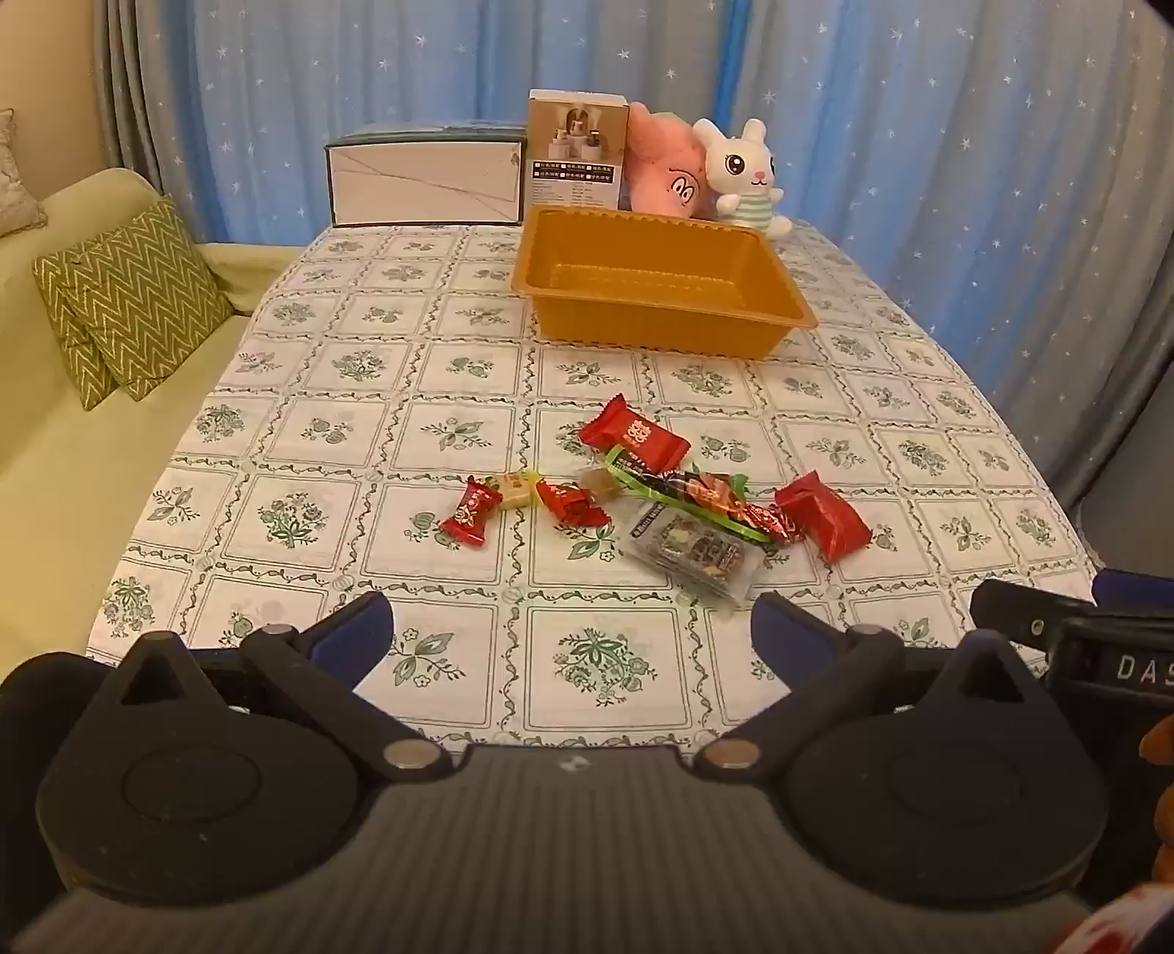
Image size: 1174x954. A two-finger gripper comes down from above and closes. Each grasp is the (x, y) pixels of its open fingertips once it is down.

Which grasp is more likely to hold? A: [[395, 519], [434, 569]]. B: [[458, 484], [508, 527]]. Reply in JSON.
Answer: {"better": "B", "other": "misses"}

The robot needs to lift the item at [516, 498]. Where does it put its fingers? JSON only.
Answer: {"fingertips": [[457, 485], [519, 523]]}

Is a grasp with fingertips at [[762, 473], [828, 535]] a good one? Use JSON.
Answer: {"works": false, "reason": "finger_hits_object"}

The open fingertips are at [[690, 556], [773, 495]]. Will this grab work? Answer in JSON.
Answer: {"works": false, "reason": "too_narrow"}

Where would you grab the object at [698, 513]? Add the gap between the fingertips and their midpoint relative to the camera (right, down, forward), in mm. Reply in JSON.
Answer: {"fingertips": [[755, 498], [784, 560]], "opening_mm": 53, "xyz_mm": [131, 42, 348]}

